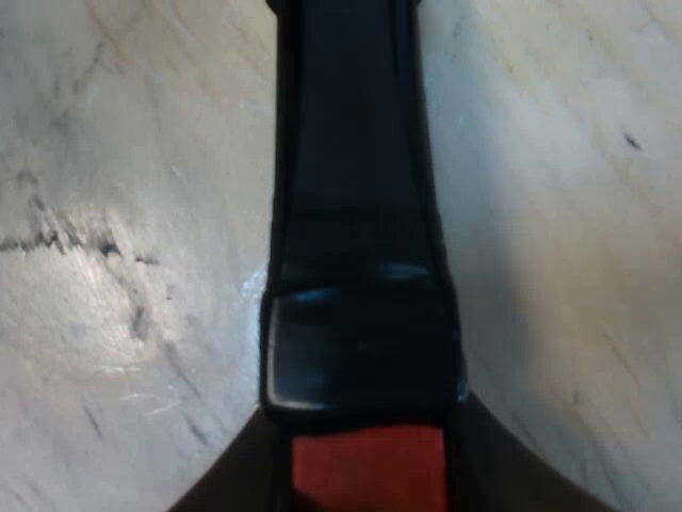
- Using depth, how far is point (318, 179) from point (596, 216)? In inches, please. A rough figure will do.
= 3
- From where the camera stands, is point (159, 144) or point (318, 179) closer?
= point (318, 179)
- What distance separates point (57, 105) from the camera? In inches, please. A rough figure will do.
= 5
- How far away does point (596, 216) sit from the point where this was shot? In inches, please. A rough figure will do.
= 5
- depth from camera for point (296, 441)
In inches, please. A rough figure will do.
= 3
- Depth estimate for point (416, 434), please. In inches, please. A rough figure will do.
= 3
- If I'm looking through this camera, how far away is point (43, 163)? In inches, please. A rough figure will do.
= 5
